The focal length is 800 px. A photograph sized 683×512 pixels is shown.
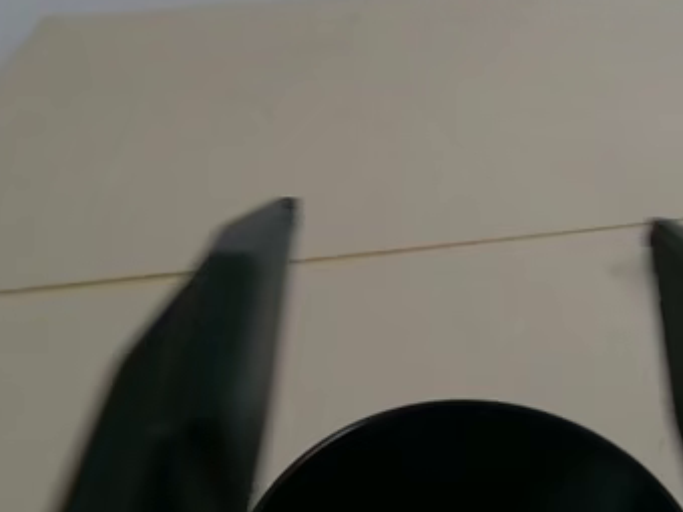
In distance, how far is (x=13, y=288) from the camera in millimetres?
449

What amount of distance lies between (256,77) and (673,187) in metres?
0.390

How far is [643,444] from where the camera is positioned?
308 mm

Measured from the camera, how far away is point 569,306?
38.8 centimetres

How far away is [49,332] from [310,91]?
0.338 metres

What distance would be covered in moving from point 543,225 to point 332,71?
322 mm

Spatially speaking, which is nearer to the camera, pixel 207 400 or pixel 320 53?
pixel 207 400

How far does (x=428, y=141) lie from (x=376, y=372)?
0.812ft

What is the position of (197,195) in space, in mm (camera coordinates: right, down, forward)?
(-93, -40, 523)

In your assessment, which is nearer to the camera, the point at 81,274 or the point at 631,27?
the point at 81,274

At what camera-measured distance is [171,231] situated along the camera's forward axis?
0.488m

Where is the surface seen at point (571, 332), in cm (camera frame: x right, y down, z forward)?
(10.9, 3.6, 37.0)

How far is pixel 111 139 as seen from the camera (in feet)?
2.029

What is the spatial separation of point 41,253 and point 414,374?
247mm

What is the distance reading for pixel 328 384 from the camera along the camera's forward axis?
0.359 m

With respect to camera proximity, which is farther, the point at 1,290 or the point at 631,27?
the point at 631,27

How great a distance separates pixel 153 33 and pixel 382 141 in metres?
0.409

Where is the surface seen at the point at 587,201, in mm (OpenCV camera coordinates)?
(150, -33, 471)

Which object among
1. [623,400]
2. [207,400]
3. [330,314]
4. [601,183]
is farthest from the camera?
[601,183]

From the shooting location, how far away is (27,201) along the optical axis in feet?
1.771

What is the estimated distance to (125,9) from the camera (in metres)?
0.961

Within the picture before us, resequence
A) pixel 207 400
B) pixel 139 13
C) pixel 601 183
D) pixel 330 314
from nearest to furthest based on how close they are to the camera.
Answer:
pixel 207 400
pixel 330 314
pixel 601 183
pixel 139 13

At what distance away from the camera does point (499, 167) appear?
0.520 meters
